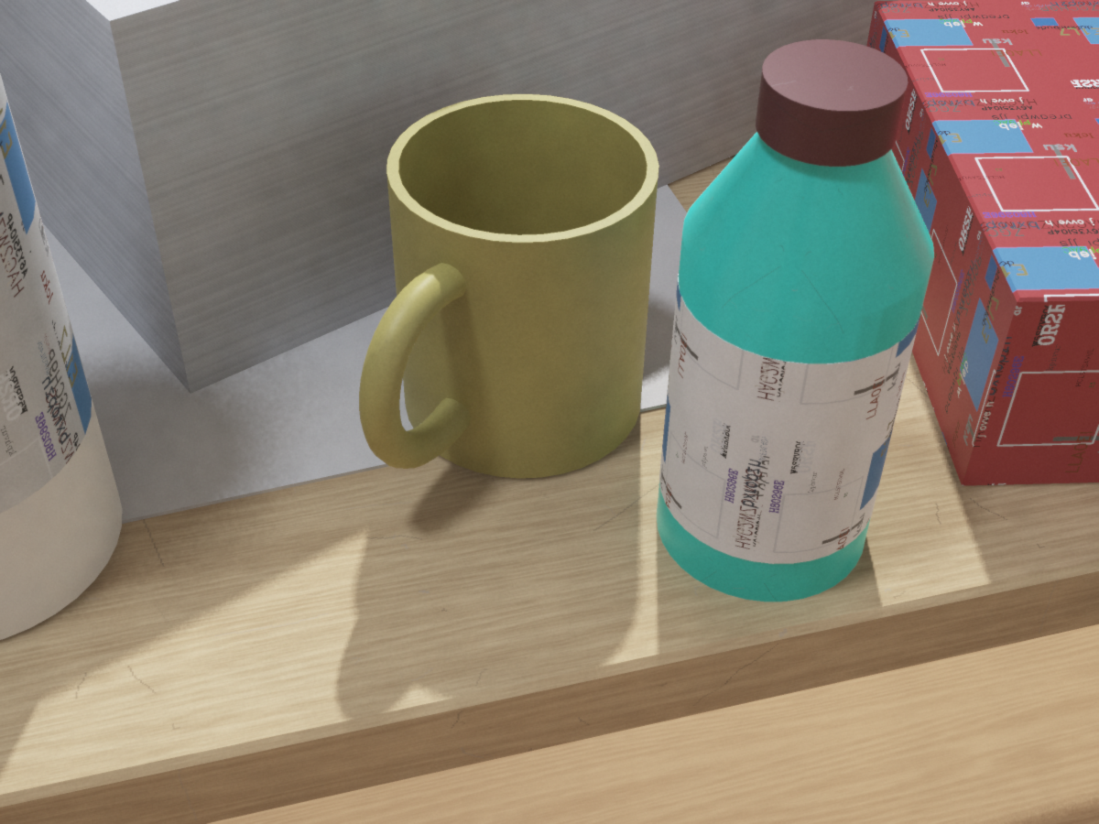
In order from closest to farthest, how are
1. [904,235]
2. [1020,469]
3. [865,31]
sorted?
[904,235] → [1020,469] → [865,31]

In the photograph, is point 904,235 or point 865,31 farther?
point 865,31

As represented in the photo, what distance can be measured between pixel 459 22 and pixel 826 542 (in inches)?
7.14

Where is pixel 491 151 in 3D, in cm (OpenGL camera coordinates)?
(-1.7, 7.4, -39.5)

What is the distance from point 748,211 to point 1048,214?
119 mm

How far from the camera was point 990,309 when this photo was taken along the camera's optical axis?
0.366 m

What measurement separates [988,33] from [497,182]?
0.173m

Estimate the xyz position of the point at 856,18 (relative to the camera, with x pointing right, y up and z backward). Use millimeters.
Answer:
(114, 146, -517)

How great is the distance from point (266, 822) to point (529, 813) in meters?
0.210

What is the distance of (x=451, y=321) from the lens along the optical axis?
1.177 feet

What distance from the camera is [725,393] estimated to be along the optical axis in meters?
0.320

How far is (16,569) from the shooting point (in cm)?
33.6

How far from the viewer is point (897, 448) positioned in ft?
1.323

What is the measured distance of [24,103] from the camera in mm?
432

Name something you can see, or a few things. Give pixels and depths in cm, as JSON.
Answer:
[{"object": "bottle", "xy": [793, 331], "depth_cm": 30.0}]

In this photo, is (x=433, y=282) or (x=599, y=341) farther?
(x=599, y=341)

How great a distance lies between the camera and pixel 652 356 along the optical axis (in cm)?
43.0

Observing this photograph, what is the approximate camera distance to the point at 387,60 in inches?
15.46
